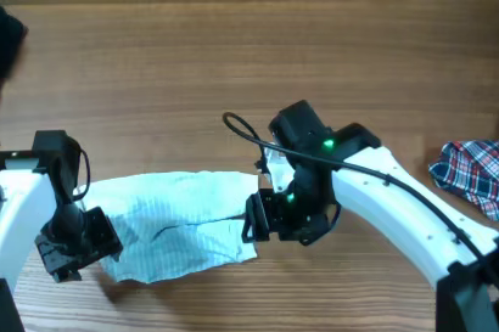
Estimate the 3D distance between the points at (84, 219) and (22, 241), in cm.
20.8
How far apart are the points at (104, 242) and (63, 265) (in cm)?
6.1
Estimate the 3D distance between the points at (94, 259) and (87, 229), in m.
0.05
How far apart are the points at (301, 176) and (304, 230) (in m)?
0.14
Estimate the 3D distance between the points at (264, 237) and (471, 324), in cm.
35.2
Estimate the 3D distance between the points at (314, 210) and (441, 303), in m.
0.28
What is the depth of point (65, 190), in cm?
63.6
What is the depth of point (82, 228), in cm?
72.9
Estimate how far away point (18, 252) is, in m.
0.52
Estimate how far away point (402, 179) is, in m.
0.54
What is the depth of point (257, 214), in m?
0.76
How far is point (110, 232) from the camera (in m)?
0.77
